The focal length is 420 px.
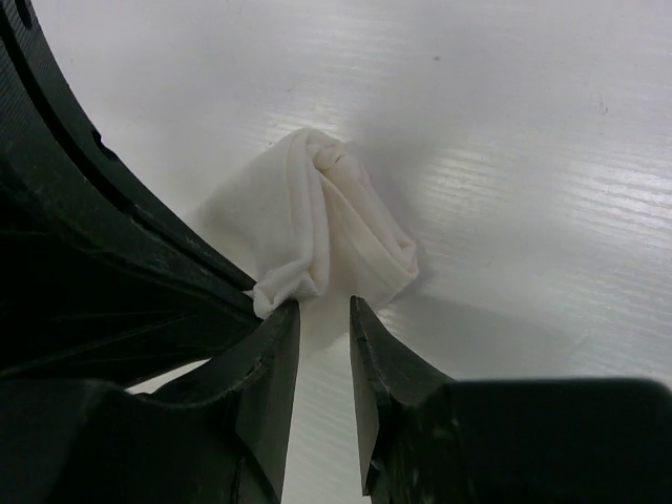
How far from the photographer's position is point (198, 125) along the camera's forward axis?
0.217 m

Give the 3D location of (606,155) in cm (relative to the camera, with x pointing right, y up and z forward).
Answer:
(9.2, 3.4, 14.1)

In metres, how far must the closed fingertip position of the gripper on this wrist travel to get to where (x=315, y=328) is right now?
0.044

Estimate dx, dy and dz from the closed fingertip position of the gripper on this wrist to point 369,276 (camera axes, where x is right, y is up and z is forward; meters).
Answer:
(0.018, 0.011, 0.018)

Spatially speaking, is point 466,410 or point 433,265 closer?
point 466,410

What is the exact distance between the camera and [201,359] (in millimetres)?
137

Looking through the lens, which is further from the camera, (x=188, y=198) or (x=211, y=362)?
(x=188, y=198)

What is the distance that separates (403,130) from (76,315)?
13.3cm

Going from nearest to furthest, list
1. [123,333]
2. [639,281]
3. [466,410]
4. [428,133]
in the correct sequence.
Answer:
[466,410], [123,333], [639,281], [428,133]

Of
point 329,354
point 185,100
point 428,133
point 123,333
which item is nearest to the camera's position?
point 123,333

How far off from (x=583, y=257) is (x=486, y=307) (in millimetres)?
39

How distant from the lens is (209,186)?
0.218 metres

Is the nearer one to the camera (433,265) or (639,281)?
(639,281)

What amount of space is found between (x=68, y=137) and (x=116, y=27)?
0.198 meters

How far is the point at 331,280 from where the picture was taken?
0.171 meters

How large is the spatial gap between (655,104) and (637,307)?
0.068m

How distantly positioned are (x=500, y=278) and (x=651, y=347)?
2.12 inches

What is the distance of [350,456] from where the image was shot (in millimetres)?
196

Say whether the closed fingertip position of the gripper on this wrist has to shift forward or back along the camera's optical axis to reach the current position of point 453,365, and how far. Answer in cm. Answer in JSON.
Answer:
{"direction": "forward", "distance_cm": 2.2}

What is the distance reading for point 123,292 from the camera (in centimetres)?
10.5

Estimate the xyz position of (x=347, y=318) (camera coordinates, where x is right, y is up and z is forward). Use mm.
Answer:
(4, -28, 184)

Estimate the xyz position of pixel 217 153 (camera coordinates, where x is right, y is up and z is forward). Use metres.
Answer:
(-0.062, 0.052, 0.213)

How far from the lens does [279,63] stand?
193 millimetres

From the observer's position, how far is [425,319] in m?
0.174

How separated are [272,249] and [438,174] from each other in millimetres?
72

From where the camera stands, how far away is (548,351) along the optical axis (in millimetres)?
155

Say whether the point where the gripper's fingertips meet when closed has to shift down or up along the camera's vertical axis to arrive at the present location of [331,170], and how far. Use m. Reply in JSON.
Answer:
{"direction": "up", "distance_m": 0.053}
